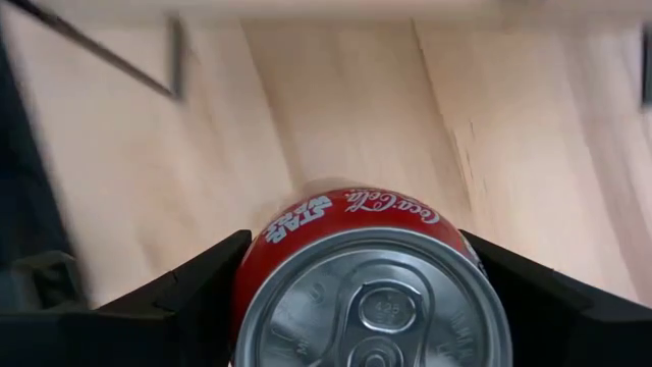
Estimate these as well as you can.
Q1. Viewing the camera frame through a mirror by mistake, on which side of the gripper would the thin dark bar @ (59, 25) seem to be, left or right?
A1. Right

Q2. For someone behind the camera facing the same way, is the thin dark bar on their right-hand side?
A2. No

